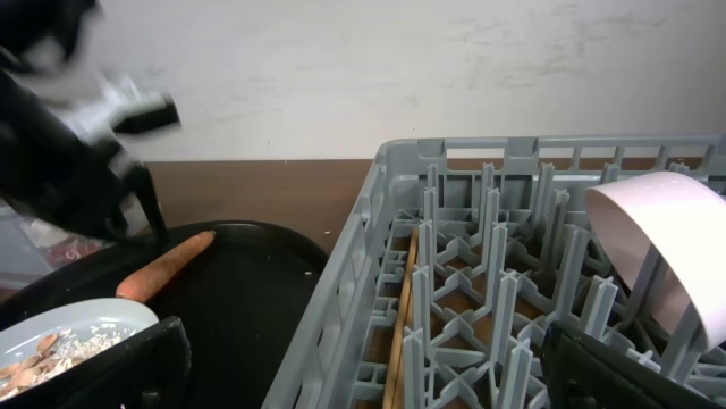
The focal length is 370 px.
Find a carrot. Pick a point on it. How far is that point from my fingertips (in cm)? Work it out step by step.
Where the fingertips would meet: pixel (359, 338), depth ≈ 9.5 cm
Carrot: pixel (142, 284), depth ≈ 35.9 cm
Forward = object depth - fingertip depth = 35.9 - 9.5 = 26.4 cm
Right of the fingertips ≈ -21.3 cm
Down from the fingertips ≈ 4.5 cm
Straight-line distance = sqrt(forward^2 + right^2 + down^2) = sqrt(26.4^2 + (-21.3)^2 + 4.5^2) = 34.2 cm
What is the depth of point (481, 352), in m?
0.267
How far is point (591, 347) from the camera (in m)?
0.076
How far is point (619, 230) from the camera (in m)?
0.286
